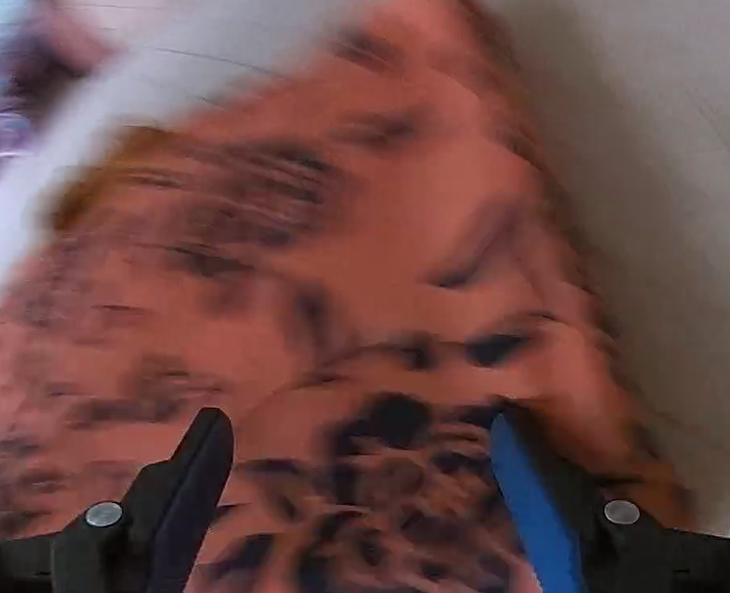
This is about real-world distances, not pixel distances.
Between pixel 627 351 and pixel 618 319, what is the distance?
0.036 ft

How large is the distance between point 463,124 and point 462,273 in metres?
0.056

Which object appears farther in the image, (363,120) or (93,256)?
(93,256)

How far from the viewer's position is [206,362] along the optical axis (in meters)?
0.182

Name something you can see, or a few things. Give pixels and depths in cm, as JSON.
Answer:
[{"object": "garment", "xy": [285, 296], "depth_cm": 17.4}]

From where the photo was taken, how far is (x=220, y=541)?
0.480ft

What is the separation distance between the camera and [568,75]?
0.597 ft

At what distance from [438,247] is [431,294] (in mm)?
15

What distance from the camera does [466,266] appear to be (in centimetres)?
14.1

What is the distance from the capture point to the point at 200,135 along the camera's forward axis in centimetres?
26.1

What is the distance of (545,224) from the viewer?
0.132 metres

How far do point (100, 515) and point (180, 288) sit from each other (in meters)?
0.146

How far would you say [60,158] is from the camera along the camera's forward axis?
0.468 metres

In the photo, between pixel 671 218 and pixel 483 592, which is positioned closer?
pixel 483 592

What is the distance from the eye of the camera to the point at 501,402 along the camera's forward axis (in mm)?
124

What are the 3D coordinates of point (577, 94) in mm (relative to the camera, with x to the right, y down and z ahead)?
(86, -80, 176)

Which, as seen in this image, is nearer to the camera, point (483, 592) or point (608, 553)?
point (608, 553)

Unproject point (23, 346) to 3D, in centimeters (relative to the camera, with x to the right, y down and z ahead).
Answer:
(-23.3, 3.6, 28.1)
